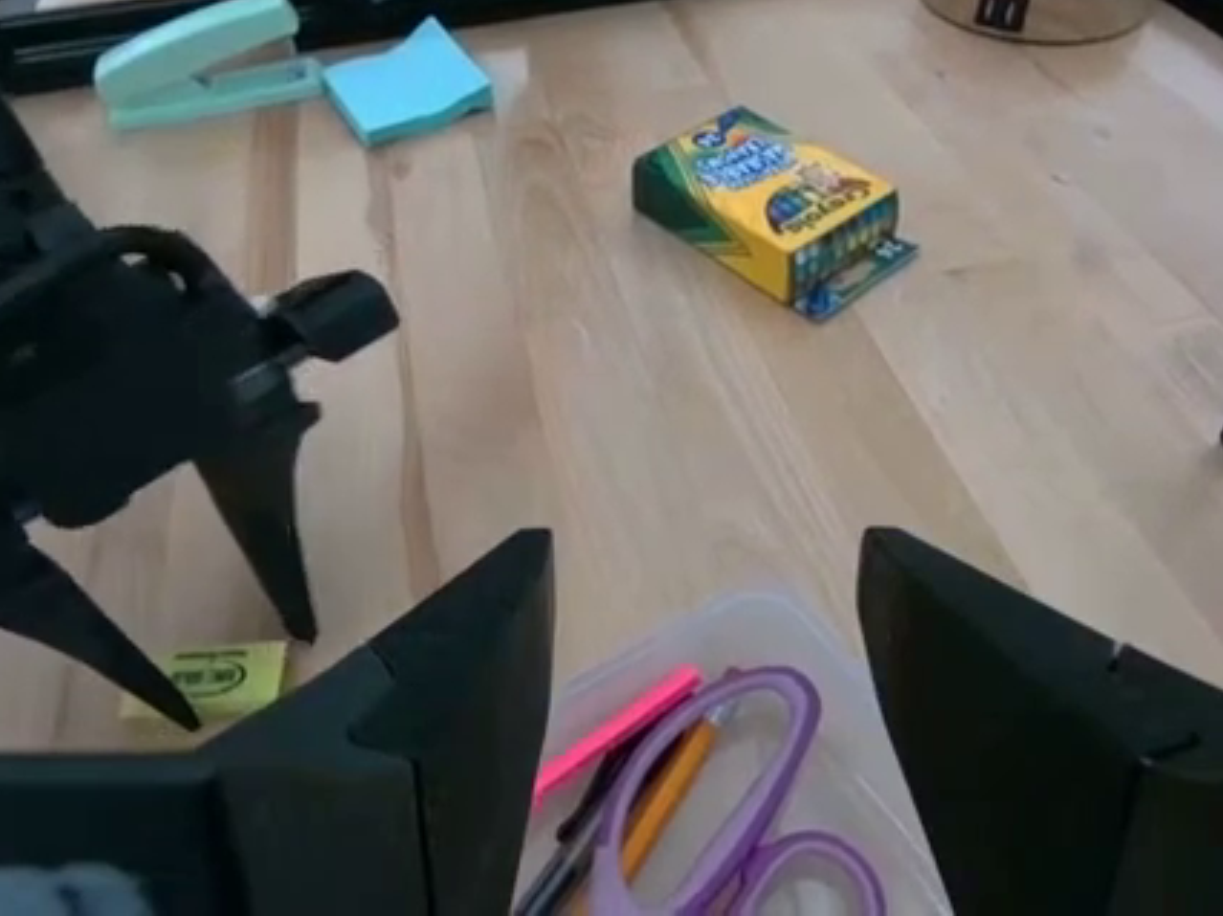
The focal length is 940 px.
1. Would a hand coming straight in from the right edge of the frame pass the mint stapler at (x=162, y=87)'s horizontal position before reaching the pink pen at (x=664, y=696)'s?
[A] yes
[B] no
[B]
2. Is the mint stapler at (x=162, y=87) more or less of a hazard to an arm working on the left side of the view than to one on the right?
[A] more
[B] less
[A]
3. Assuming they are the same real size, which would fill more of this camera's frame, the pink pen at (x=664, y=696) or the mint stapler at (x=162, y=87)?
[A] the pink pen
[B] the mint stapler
[A]
